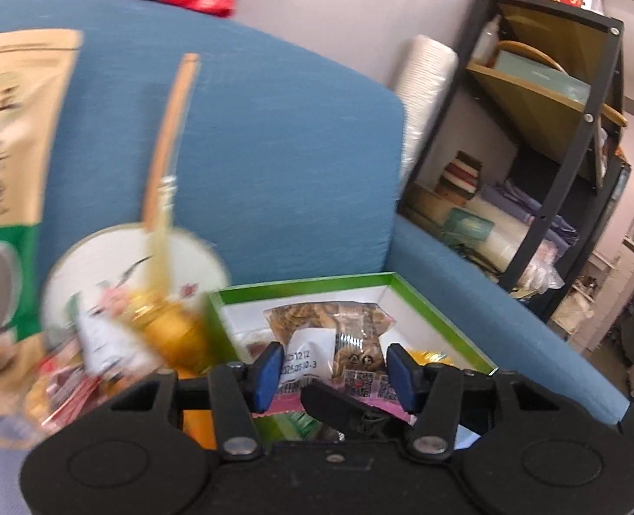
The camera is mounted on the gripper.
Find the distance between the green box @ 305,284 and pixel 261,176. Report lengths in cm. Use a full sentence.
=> A string stretched from the green box @ 305,284 to pixel 261,176 would measure 13.3 cm.
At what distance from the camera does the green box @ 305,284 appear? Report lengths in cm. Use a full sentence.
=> By my estimate, the green box @ 305,284 is 37.4 cm from the camera.
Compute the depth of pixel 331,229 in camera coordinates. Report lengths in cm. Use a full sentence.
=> The estimated depth of pixel 331,229 from the camera is 39.5 cm.
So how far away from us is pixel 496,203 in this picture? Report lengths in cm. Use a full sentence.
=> From the lens, pixel 496,203 is about 71.8 cm away.
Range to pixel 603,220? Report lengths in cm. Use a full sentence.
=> Seen from the camera, pixel 603,220 lies at a depth of 69.2 cm.
